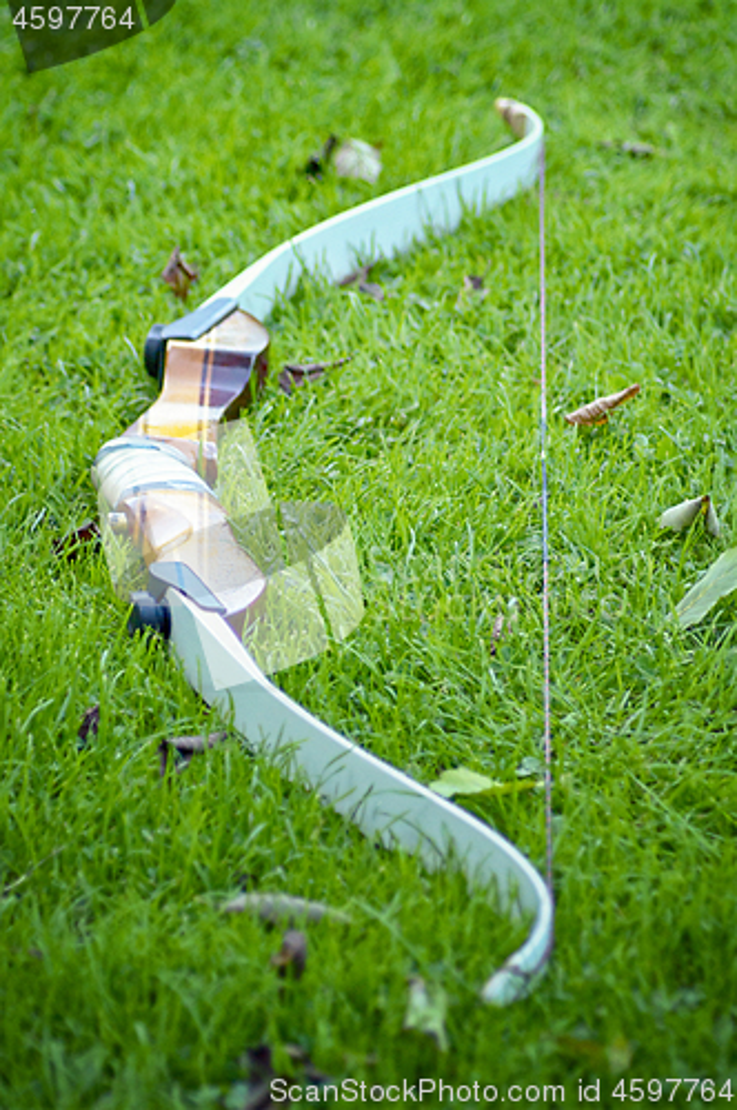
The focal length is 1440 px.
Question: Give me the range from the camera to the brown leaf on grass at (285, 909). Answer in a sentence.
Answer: From the lens, the brown leaf on grass at (285, 909) is about 732 mm away.

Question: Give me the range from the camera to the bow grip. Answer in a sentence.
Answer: From the lens, the bow grip is about 902 mm away.

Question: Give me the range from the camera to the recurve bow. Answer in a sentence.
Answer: From the lens, the recurve bow is about 893 mm away.

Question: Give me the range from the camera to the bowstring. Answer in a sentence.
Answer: From the lens, the bowstring is about 922 mm away.

